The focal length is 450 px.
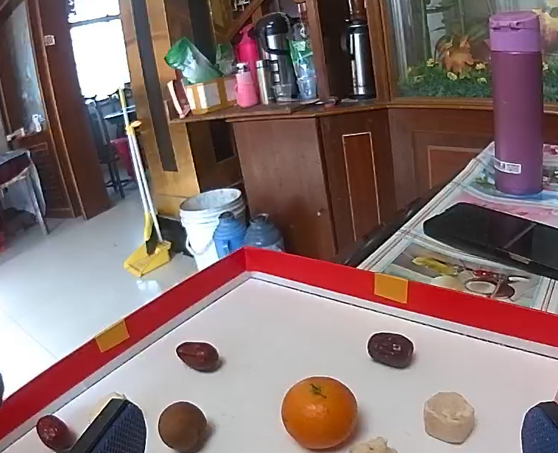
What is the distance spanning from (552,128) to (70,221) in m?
3.561

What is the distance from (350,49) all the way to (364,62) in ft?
0.246

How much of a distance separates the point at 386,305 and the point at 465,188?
0.926ft

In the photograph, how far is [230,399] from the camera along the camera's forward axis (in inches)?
9.44

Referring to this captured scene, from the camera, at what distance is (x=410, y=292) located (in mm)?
276

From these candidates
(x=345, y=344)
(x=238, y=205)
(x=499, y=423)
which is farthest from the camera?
(x=238, y=205)

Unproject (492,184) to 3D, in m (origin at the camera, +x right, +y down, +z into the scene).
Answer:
(0.265, -0.058, 0.523)

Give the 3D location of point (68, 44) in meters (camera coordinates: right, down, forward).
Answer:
(-1.746, -1.512, 3.217)

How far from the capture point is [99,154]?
3.757 m

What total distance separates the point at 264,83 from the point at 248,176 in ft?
1.284

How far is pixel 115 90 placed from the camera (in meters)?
3.922

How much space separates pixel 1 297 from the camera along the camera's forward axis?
2447 millimetres

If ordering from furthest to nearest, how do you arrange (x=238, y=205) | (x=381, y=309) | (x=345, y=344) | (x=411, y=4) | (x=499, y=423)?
(x=238, y=205) → (x=411, y=4) → (x=381, y=309) → (x=345, y=344) → (x=499, y=423)

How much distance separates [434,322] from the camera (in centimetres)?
26.7

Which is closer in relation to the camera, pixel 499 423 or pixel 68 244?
pixel 499 423

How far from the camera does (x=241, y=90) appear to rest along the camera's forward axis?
1.820 m

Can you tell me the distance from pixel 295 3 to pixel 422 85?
80.1cm

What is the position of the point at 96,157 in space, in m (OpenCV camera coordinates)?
(-1.543, -0.599, 3.575)

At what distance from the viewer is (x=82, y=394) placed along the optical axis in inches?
10.40

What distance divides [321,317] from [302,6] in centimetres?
168.9

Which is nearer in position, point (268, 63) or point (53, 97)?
point (268, 63)

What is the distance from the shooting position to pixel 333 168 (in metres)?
1.575

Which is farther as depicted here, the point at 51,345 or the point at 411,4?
the point at 51,345
